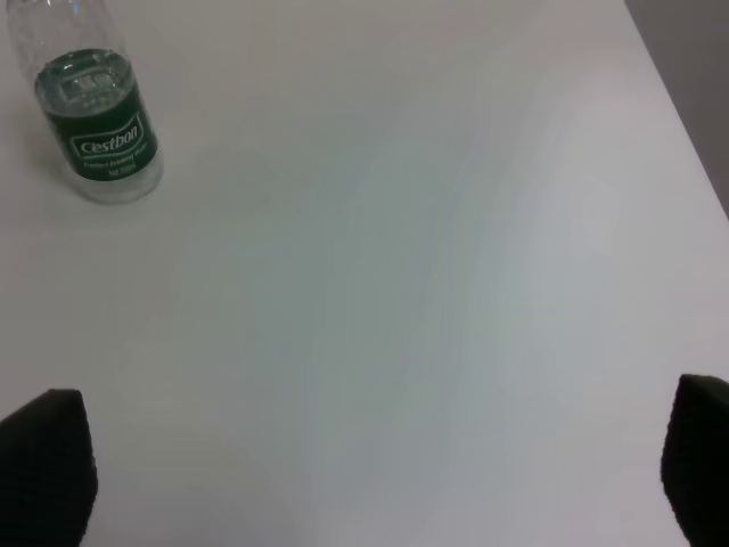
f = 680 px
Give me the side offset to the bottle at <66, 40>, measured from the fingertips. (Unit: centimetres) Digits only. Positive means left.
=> +14.4
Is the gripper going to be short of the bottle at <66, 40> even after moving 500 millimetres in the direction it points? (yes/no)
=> no
